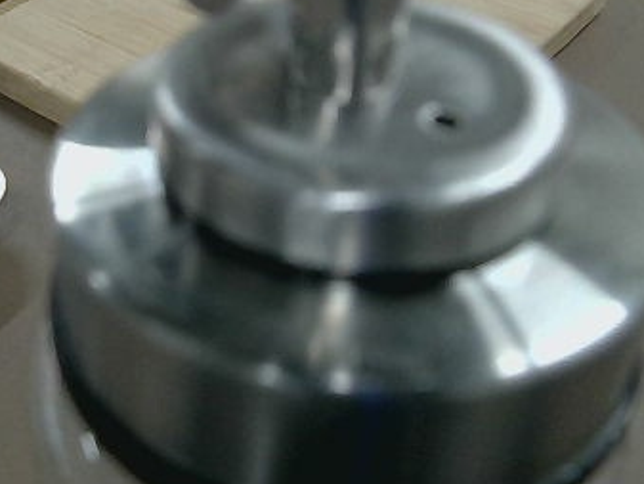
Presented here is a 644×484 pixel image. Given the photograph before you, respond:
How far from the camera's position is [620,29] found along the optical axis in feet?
1.429

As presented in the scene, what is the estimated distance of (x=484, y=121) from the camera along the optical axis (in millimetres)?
68

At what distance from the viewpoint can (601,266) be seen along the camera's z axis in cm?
8.8

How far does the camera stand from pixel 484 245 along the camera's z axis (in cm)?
6.6

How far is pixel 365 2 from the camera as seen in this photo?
0.068m

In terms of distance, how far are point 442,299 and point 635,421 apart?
0.219 m

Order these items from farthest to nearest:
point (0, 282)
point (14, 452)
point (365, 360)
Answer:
point (0, 282) → point (14, 452) → point (365, 360)

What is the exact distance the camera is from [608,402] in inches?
5.25

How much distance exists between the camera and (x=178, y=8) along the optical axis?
1.300 ft

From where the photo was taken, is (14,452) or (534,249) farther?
(14,452)

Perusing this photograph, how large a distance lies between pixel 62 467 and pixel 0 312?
0.207 feet

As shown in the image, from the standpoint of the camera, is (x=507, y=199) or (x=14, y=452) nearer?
(x=507, y=199)

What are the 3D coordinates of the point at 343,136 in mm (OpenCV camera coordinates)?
(2, -8, 65)

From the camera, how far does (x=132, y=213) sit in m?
0.066

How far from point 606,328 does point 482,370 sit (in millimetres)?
25

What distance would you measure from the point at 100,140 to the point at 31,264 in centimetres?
23.5

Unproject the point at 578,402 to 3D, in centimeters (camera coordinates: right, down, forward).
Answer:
(2.6, 1.6, 9.6)

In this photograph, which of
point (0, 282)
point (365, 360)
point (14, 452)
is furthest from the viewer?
point (0, 282)

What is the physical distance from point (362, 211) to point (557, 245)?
0.082 ft

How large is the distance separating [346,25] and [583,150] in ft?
0.610

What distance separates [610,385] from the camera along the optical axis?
0.137 m

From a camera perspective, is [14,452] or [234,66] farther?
[14,452]

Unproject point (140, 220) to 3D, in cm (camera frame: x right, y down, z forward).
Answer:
(-1.4, -0.2, 6.6)
